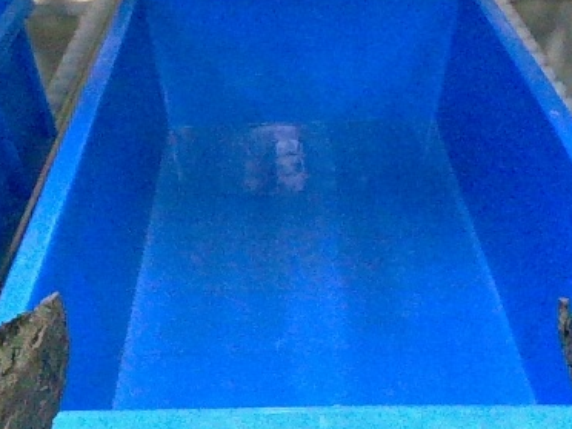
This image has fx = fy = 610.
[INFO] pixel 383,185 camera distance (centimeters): 64.7
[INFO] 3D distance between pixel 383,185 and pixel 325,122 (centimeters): 12.6
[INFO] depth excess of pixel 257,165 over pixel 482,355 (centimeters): 18.6
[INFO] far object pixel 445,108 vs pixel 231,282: pixel 445,108
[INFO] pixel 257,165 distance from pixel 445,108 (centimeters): 21.9
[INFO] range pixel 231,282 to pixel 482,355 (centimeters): 21.7
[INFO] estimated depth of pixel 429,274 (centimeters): 55.5
